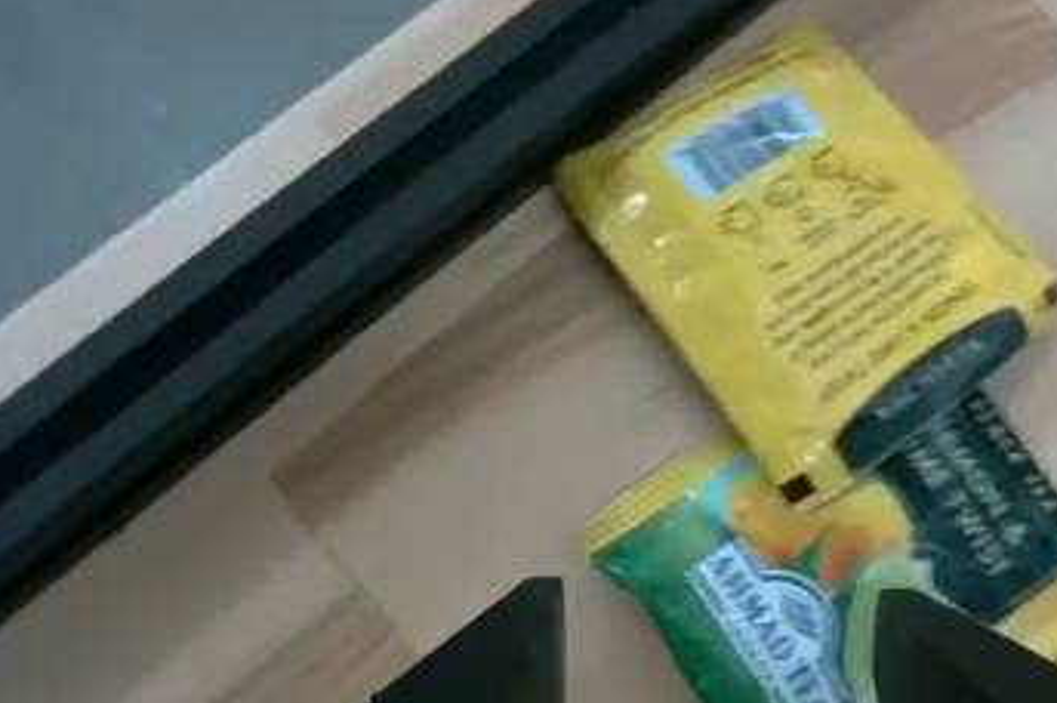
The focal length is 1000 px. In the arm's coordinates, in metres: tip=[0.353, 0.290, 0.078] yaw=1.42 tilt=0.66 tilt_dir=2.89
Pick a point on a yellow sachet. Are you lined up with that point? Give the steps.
Yellow sachet: at (842, 291)
Spot straight below the gripper: (682, 674)
Offset right in the image ≈ 0.029 m
Offset up in the image ≈ 0.064 m
Image right, in the arm's axes = (cos(yaw), sin(yaw)) = (cos(1.42), sin(1.42)) = (0.150, 0.989)
Image up, in the arm's axes = (-sin(yaw), cos(yaw)) = (-0.989, 0.150)
Move = offset right * image right + offset up * image up = 0.029 * (0.150, 0.989) + 0.064 * (-0.989, 0.150) = (-0.059, 0.038) m
New position = tip + move = (0.353, 0.290) + (-0.059, 0.038) = (0.294, 0.328) m
Distance to move = sqrt((-0.059)^2 + 0.038^2) = 0.070 m
Lined up (within 0.02 m)? 0.070 >= 0.02, so no
